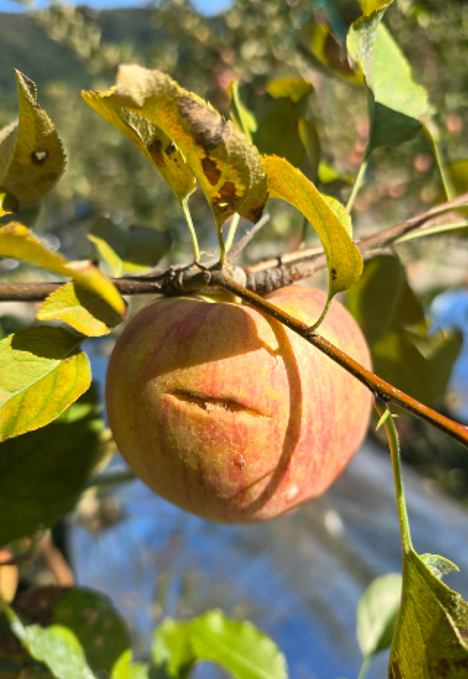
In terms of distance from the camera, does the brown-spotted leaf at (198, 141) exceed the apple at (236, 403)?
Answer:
No
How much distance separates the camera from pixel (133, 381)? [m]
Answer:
~0.234m
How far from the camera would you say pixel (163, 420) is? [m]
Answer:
~0.227m
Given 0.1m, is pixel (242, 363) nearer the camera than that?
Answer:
No
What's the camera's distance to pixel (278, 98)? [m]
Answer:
~0.297m
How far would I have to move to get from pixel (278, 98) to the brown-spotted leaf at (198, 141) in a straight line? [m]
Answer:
~0.121m
